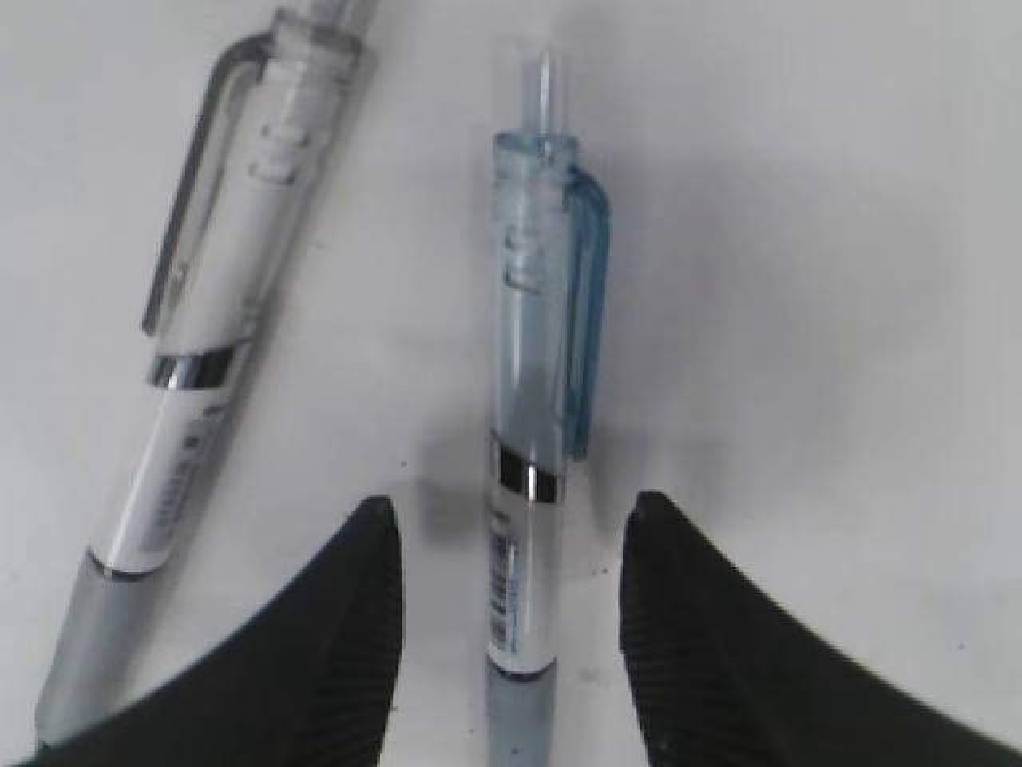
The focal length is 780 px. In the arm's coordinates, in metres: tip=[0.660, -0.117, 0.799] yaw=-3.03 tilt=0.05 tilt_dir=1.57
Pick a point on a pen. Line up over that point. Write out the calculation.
Pen: at (551, 211)
Where the gripper would land: (506, 517)
Gap right in the picture ≈ 0.005 m
Gap up in the picture ≈ 0.049 m
Picture right, in the arm's axes = (cos(yaw), sin(yaw)) = (cos(-3.03), sin(-3.03)) = (-0.994, -0.111)
Picture up, in the arm's axes = (-sin(yaw), cos(yaw)) = (0.111, -0.994)
Move = gap right × picture right + gap up × picture up = 0.005 × (-0.994, -0.111) + 0.049 × (0.111, -0.994) = (0.000, -0.049) m
Target = tip + move = (0.660, -0.117) + (0.000, -0.049) = (0.660, -0.166) m
Length of the move = √(0.000² + (-0.049)²) = 0.049 m
Lined up to begin with (within 0.02 m)? 0.049 ≥ 0.02, so no
